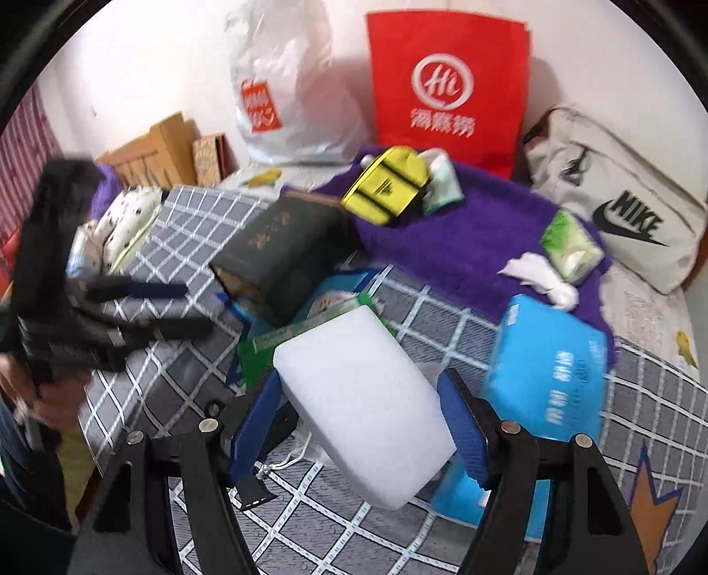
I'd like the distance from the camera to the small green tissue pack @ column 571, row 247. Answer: Maybe 22.1 cm.
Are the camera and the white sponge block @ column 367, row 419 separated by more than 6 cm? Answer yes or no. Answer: yes
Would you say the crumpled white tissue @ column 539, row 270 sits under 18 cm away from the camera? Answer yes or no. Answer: no
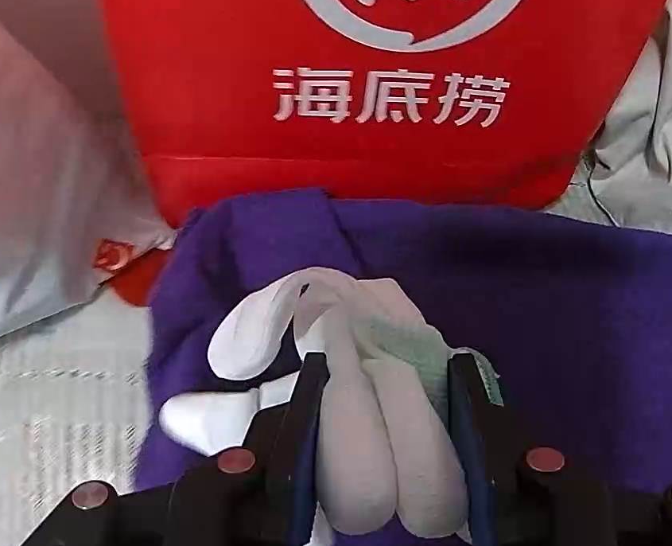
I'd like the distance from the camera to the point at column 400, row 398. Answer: Maybe 10.0 cm.
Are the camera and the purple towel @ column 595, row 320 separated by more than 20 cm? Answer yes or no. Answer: yes
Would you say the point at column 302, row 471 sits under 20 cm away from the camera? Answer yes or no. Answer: yes
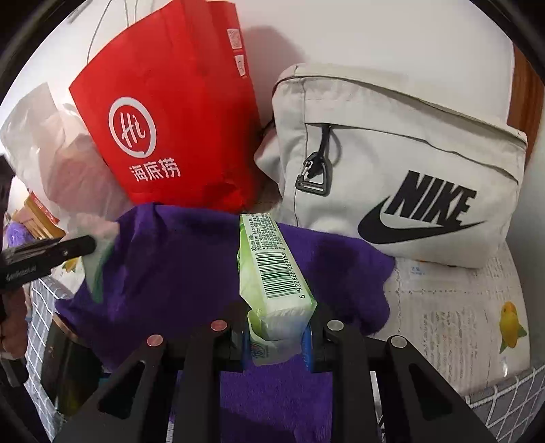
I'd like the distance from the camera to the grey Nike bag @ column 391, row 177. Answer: Maybe 15.0 cm.
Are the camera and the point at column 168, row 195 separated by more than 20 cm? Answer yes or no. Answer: yes
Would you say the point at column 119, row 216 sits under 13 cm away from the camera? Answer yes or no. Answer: no
